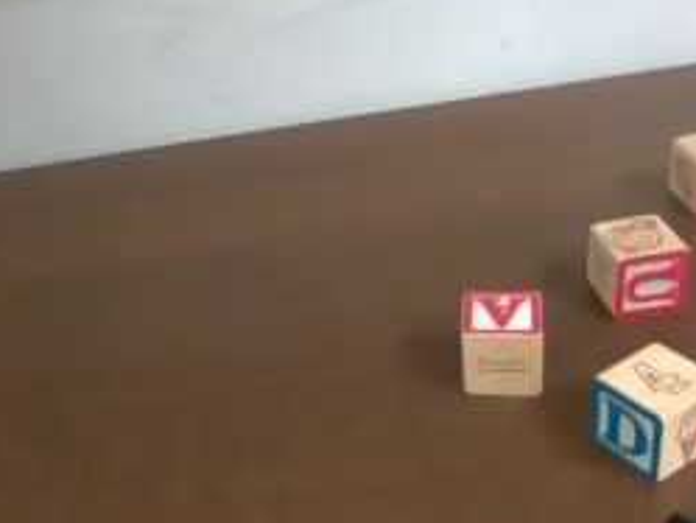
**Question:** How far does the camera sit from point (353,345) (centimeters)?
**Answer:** 41.1 centimeters

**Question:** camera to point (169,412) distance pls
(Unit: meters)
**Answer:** 0.383 meters

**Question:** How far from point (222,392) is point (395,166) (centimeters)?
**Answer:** 22.2 centimeters

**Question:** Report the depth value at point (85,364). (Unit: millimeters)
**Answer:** 416 millimeters

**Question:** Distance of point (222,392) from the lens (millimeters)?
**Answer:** 392 millimeters

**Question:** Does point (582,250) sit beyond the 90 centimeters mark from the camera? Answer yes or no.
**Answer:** No

